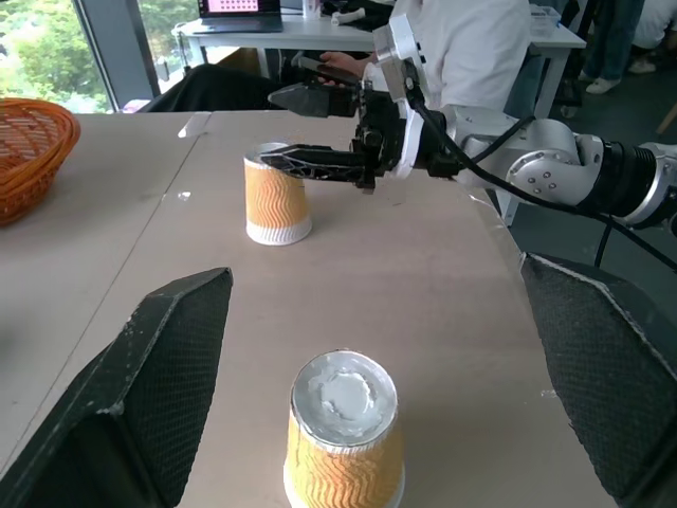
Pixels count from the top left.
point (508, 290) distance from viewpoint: 14.1 inches.
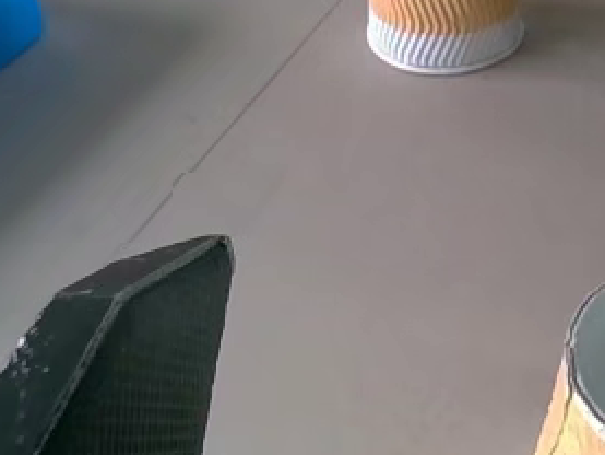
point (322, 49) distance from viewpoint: 16.0 inches.
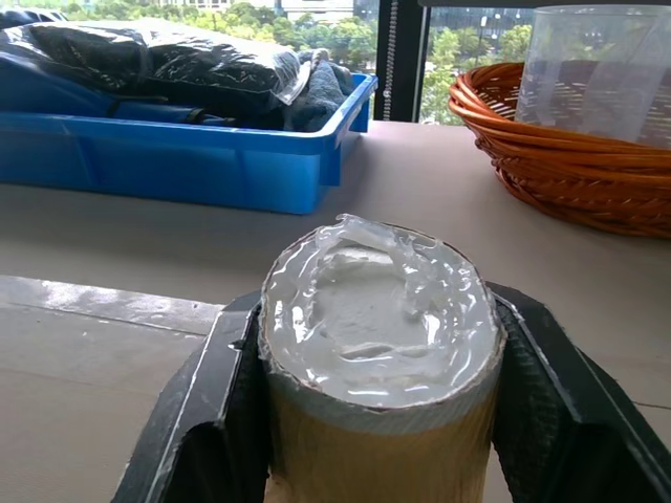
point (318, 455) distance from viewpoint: 2.6 inches.
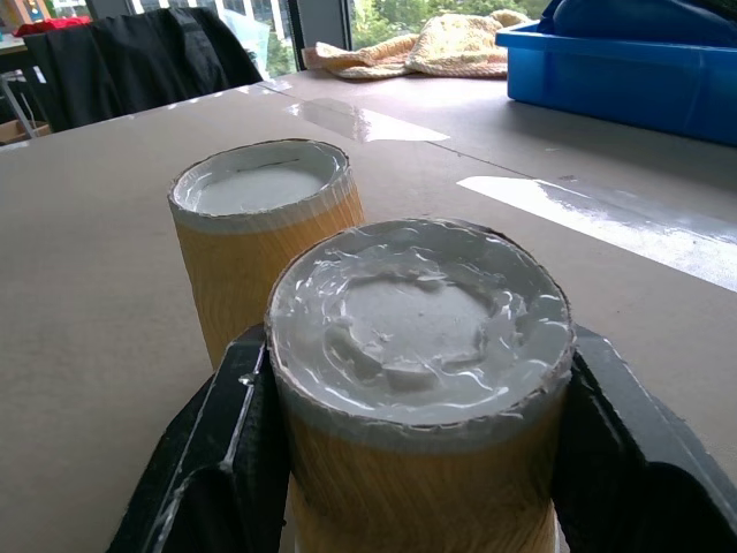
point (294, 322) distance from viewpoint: 3.0 inches.
